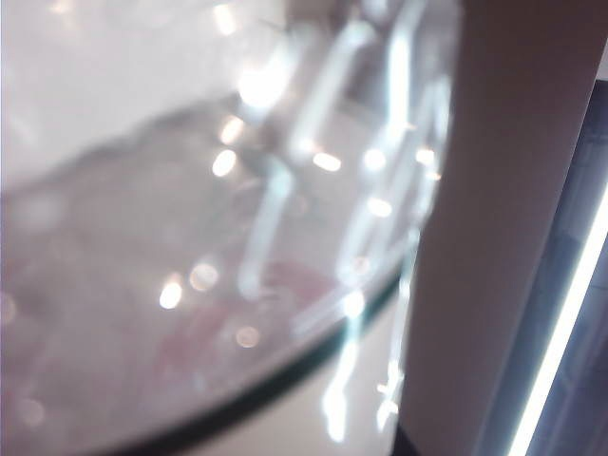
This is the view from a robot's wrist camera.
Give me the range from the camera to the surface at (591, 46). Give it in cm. 44.1 centimetres.
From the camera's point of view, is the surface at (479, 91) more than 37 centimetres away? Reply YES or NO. YES.
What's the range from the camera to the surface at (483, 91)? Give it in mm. 465 millimetres.
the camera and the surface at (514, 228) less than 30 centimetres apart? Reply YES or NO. NO.
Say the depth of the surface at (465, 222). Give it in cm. 50.6 centimetres.
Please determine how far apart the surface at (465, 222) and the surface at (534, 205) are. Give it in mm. 76 millimetres.
